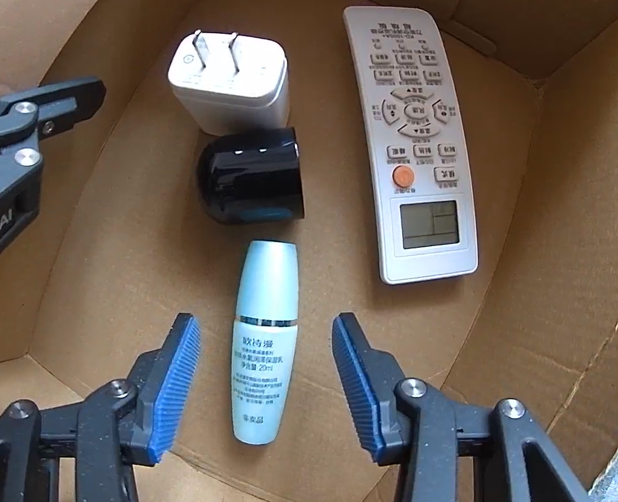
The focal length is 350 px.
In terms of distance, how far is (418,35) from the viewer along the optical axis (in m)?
0.137

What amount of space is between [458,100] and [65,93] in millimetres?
182

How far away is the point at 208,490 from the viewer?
0.141 m

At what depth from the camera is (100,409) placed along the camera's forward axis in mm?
64

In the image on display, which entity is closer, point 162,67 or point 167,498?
point 167,498

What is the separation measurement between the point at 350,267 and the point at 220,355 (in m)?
0.073

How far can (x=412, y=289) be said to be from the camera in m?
0.157

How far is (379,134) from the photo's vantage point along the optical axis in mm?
140

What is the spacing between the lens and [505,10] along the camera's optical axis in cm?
12.5

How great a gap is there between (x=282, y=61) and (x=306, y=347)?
12.1 cm

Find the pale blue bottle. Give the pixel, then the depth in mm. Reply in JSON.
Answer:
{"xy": [265, 343], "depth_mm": 131}

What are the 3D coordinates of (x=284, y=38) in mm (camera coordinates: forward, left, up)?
(157, 10, 111)

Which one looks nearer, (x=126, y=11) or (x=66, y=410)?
(x=66, y=410)

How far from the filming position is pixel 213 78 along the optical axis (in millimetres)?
108

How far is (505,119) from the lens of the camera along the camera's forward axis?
0.528 feet

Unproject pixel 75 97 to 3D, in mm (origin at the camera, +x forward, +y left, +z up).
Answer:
(100, 86, 58)

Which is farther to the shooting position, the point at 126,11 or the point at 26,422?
the point at 126,11

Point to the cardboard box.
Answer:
(574, 269)
